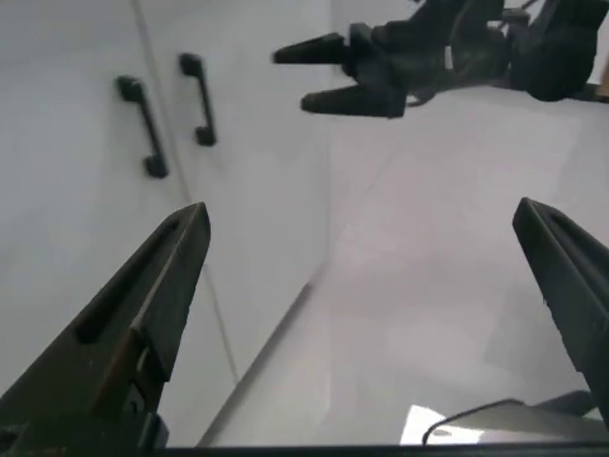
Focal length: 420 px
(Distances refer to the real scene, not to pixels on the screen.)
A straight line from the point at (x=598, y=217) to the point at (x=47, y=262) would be 149.3 cm long.
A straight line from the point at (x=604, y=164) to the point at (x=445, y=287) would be 104.5 cm long.
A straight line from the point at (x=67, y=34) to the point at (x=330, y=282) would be 83.4 cm long.
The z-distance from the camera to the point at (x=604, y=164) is 156.2 cm.
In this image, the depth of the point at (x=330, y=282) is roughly 106.6 cm.
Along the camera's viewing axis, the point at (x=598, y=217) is 128.2 cm out.
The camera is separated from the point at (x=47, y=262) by 35.9 cm.
